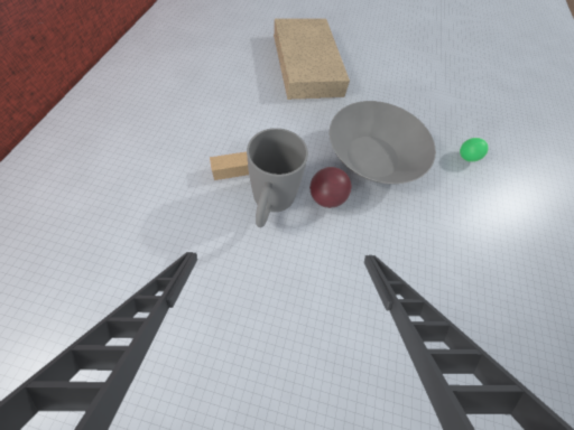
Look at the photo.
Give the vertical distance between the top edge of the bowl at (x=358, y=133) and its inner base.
1.6 in
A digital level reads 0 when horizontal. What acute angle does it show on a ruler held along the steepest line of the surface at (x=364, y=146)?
0 degrees
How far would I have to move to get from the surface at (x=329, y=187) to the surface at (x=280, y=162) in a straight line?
3.2 in
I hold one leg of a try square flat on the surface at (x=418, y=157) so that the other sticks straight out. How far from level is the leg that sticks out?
44 degrees
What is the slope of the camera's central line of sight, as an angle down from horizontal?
62 degrees
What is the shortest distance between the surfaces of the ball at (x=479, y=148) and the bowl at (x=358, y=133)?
2.8 in
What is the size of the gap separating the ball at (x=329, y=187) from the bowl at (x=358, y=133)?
0.4 in
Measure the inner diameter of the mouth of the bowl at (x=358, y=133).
6.2 in
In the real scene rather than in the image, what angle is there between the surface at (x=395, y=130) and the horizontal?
44 degrees
